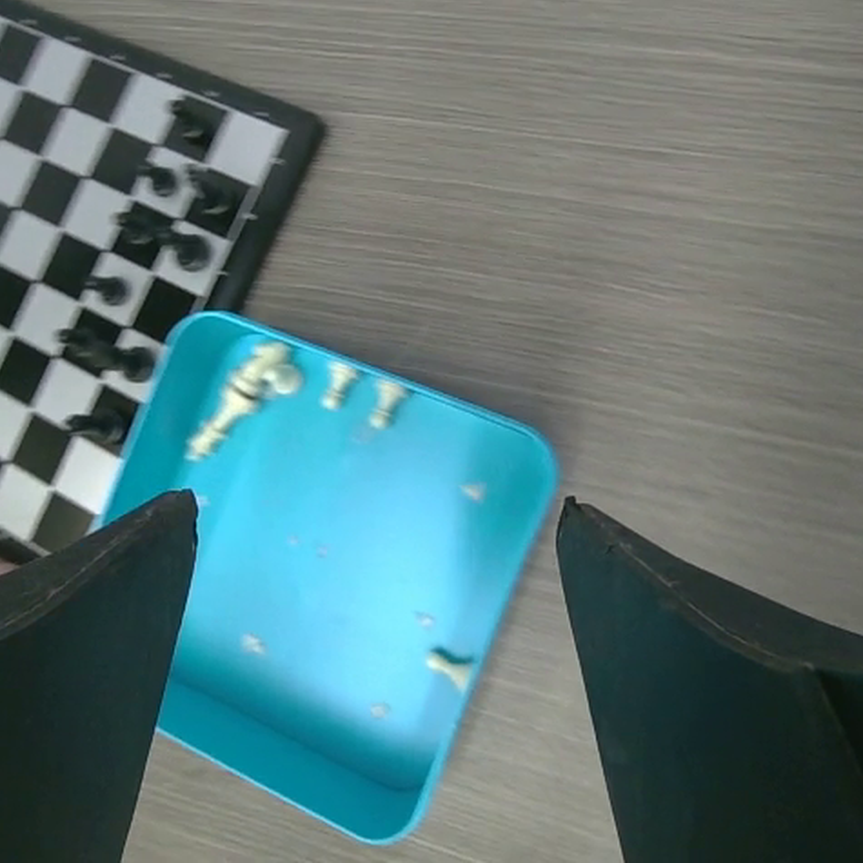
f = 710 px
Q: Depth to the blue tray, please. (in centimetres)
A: The blue tray sits about 35.4 cm away.
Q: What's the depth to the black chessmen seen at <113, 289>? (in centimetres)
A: 36.8 cm from the camera.
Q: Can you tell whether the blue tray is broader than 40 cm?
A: Nope
